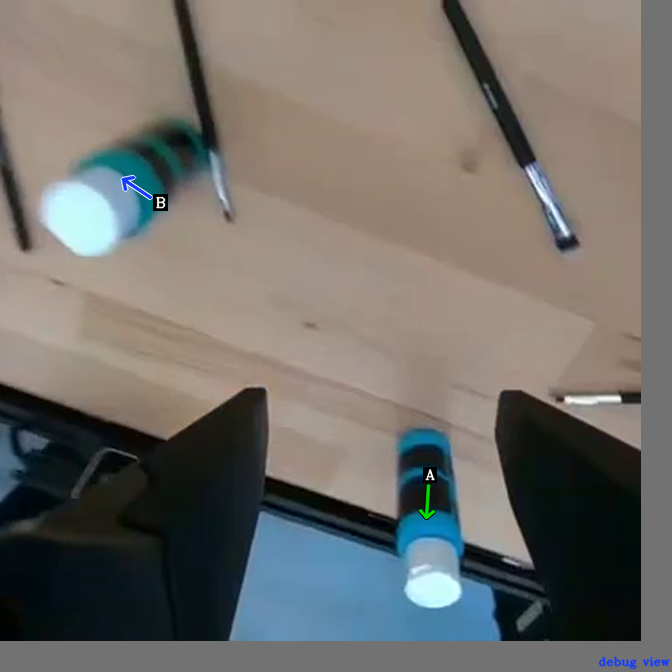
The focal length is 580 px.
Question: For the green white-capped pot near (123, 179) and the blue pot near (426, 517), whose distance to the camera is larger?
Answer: Of the two, the green white-capped pot near (123, 179) and the blue pot near (426, 517), the farther is the blue pot.

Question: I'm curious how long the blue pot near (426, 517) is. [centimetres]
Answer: The actual length of the blue pot near (426, 517) is close to 10 centimetres.

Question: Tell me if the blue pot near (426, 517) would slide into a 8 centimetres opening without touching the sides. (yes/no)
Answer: Yes.

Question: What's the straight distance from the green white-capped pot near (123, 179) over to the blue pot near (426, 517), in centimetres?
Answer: The actual distance between the green white-capped pot near (123, 179) and the blue pot near (426, 517) is close to 22 centimetres.

